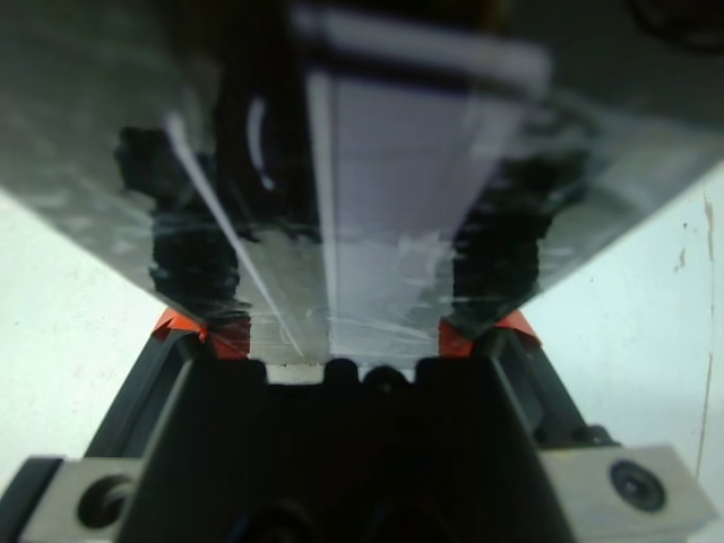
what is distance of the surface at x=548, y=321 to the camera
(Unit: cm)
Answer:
14.7 cm
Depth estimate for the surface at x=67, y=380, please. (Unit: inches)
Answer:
4.8 in
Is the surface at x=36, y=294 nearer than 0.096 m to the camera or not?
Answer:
nope
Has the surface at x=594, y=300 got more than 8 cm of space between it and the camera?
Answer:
yep
